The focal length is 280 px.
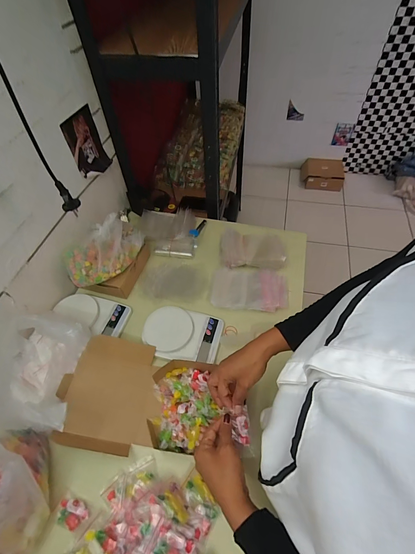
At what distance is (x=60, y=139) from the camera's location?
629mm

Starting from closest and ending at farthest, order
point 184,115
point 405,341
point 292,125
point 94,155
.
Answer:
point 405,341, point 94,155, point 184,115, point 292,125

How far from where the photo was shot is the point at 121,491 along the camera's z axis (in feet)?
1.682

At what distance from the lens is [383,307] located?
244 millimetres

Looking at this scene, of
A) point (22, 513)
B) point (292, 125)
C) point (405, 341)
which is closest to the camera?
point (405, 341)

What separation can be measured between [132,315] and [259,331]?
32.1 centimetres

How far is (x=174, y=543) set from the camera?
44.9 centimetres

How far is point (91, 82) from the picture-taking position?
683mm

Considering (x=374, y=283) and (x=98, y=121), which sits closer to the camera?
(x=374, y=283)

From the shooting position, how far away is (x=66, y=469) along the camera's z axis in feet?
1.763

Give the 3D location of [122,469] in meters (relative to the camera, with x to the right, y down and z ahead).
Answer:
(-0.161, 0.366, 0.537)

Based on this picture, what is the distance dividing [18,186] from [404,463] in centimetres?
69.7

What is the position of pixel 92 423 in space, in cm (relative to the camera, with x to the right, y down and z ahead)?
(-22.6, 28.8, 55.8)

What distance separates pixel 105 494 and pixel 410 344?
0.569 metres

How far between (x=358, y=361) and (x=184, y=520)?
0.438 meters

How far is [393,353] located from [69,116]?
0.743m

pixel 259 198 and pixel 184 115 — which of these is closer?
pixel 184 115

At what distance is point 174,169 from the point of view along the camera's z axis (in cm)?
120.1

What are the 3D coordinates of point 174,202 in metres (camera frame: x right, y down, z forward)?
(-0.124, -0.279, 1.062)

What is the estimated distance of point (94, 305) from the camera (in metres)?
0.713

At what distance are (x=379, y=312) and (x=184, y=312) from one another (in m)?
0.503

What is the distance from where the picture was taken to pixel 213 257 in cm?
80.8

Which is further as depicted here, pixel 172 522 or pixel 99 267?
pixel 99 267
